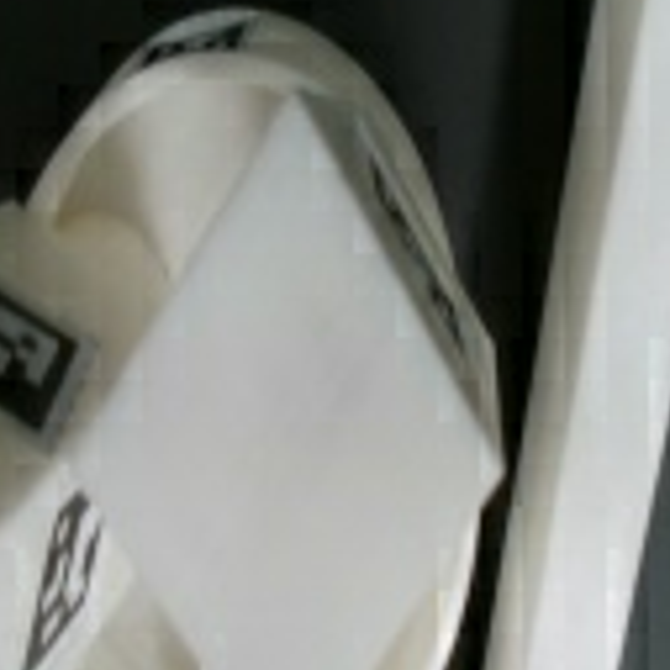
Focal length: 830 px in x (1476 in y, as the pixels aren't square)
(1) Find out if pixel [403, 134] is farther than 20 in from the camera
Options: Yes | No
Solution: No
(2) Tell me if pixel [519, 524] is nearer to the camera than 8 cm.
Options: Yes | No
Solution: No
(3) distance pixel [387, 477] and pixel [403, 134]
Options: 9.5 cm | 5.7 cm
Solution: 9.5 cm
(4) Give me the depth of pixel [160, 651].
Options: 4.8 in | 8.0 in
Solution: 8.0 in
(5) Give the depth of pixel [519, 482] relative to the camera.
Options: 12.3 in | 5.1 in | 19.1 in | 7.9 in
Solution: 7.9 in
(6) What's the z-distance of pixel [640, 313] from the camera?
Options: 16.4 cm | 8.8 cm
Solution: 16.4 cm
